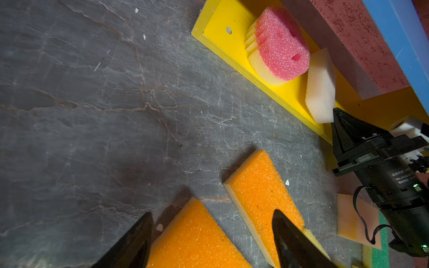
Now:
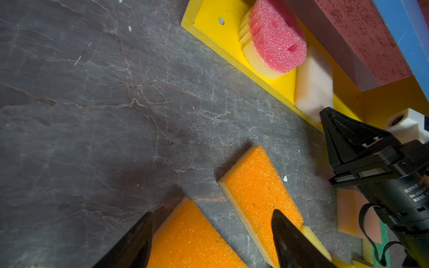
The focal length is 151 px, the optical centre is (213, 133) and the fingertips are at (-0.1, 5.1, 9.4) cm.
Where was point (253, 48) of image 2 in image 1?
[259, 56]
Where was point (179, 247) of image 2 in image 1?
[187, 244]
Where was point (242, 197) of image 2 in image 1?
[246, 199]
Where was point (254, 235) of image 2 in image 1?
[257, 236]
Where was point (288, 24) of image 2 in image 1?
[292, 35]
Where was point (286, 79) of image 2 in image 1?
[289, 86]
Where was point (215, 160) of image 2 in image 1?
[221, 162]
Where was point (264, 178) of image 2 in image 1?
[267, 181]
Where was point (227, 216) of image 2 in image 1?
[231, 217]
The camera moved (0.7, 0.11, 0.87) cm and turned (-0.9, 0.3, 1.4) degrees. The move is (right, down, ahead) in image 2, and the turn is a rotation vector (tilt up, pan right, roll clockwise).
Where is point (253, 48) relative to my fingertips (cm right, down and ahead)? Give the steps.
Match in image 1: (259, 56)
Lens distortion: small
Corrected for the turn = (259, 56) rotated by (0.9, -0.3, -1.4) degrees = (257, 52)
Shift in x = 257 − 253 = 4 px, too small to triangulate
Estimated depth ≈ 19.7 cm
Right of the camera ≈ 5.3 cm
Down from the camera ≈ -10.4 cm
From the fingertips = (right, down, depth) − fingertips = (5.3, -10.4, 19.7) − (-0.1, 5.1, 9.4) = (5.4, -15.5, 10.3) cm
Between the fingers? no
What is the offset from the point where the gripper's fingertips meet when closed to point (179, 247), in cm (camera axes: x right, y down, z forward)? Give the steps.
Match in image 1: (187, 244)
Lens distortion: small
Corrected for the turn = (187, 244) rotated by (0.9, -0.3, -1.4) degrees = (189, 241)
Shift in x = 189 − 179 = 10 px
Pixels from centre = 189 − 213 = -24 px
Depth = (focal length × move right − pixels from centre × move ahead) ÷ shift = (151 × 0.7 − (-24) × 0.87) ÷ 10 = (105.7 − (-20.88)) ÷ 10 = 126.58 ÷ 10 = 12.7 cm
Right of the camera ≈ -2.9 cm
Down from the camera ≈ 9.0 cm
From the fingertips = (right, down, depth) − fingertips = (-2.9, 9.0, 12.7) − (-0.1, 5.1, 9.4) = (-2.8, 3.9, 3.3) cm
Between the fingers? no
